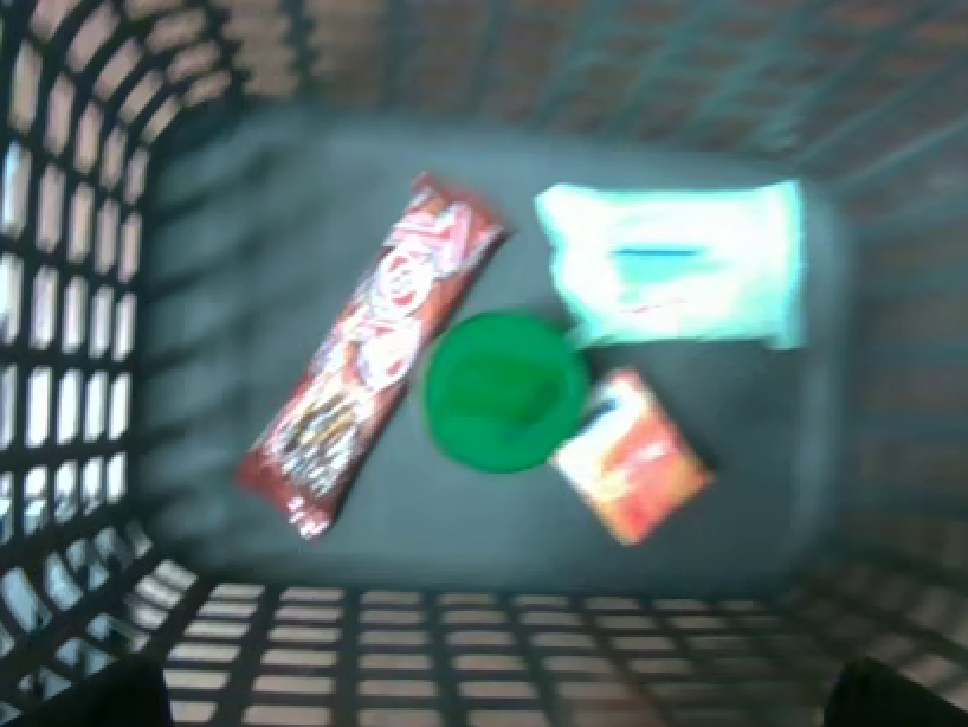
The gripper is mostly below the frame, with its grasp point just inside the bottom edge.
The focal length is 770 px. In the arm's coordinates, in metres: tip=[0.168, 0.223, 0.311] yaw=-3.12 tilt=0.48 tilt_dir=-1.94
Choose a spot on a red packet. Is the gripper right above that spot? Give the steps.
Red packet: pixel (301, 462)
Going straight down, the gripper lands at: (375, 487)
Offset right in the picture: about -0.035 m
Offset up in the picture: about 0.013 m
Picture right, in the arm's axes = (cos(yaw), sin(yaw)) = (cos(-3.12), sin(-3.12)) = (-1.000, -0.022)
Picture up, in the arm's axes = (-sin(yaw), cos(yaw)) = (0.022, -1.000)
Move = offset right * picture right + offset up * picture up = -0.035 * (-1.000, -0.022) + 0.013 * (0.022, -1.000) = (0.035, -0.012) m
New position = tip + move = (0.168, 0.223) + (0.035, -0.012) = (0.203, 0.211) m
Distance to move = sqrt(0.035^2 + (-0.012)^2) = 0.037 m
Lined up (within 0.02 m)? 0.037 >= 0.02, so no
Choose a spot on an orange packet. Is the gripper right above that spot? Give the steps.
Orange packet: pixel (626, 462)
Going straight down, the gripper lands at: (375, 487)
Offset right in the picture: about 0.118 m
Offset up in the picture: about 0.014 m
Picture right, in the arm's axes = (cos(yaw), sin(yaw)) = (cos(-3.12), sin(-3.12)) = (-1.000, -0.022)
Picture up, in the arm's axes = (-sin(yaw), cos(yaw)) = (0.022, -1.000)
Move = offset right * picture right + offset up * picture up = 0.118 * (-1.000, -0.022) + 0.014 * (0.022, -1.000) = (-0.118, -0.017) m
New position = tip + move = (0.168, 0.223) + (-0.118, -0.017) = (0.050, 0.206) m
Distance to move = sqrt((-0.118)^2 + (-0.017)^2) = 0.119 m
Lined up (within 0.02 m)? 0.119 >= 0.02, so no
